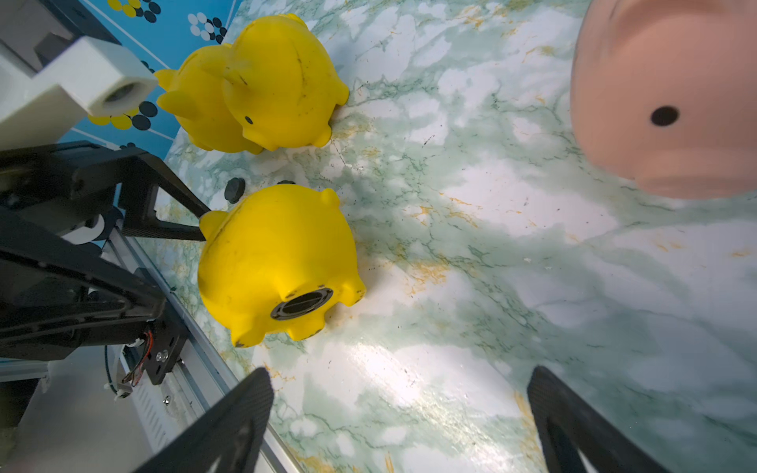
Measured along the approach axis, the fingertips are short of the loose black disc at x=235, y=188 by 26.7 centimetres.
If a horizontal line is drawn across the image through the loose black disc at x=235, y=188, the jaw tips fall below it.
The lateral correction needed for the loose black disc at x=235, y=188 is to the left.
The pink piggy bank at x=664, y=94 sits 13.9 centimetres from the gripper's fingertips.
